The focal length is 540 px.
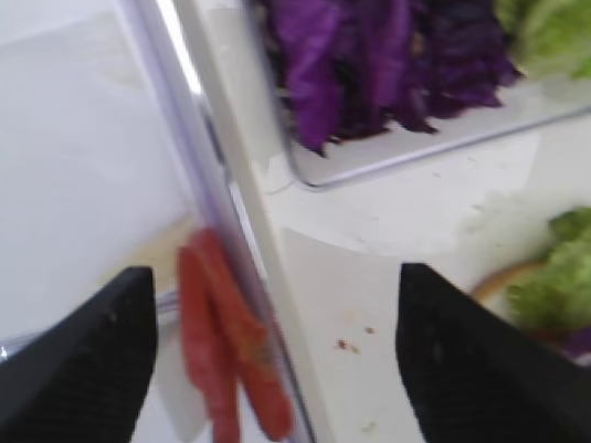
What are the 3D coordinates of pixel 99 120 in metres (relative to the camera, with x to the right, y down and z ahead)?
(-0.085, -0.044, 0.231)

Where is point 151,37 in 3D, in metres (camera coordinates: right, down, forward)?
(-0.060, -0.077, 0.221)

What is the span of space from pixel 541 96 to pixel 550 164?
3.2 cm

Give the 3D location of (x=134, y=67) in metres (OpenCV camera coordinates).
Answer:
(-0.069, -0.065, 0.224)

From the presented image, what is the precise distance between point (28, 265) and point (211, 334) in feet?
0.320

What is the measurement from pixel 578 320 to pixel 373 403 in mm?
106

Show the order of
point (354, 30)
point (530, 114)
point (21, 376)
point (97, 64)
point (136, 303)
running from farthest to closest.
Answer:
point (530, 114)
point (97, 64)
point (354, 30)
point (136, 303)
point (21, 376)

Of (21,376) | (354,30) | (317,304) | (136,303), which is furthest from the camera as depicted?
(317,304)

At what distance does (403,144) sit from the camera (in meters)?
0.244

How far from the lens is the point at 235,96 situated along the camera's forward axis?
0.760ft

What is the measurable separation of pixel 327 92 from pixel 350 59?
0.015 metres

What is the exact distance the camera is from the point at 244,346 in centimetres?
22.1

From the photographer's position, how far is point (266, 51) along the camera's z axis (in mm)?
207

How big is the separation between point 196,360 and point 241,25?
5.47 inches

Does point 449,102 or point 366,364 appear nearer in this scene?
point 449,102

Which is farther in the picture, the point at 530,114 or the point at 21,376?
the point at 530,114

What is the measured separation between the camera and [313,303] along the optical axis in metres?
0.267

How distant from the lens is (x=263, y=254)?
0.257 metres

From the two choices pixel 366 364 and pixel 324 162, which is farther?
pixel 366 364

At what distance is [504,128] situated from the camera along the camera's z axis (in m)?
0.245

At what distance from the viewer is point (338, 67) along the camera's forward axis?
20.6 cm

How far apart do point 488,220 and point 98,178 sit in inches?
7.12

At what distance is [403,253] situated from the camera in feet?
0.861
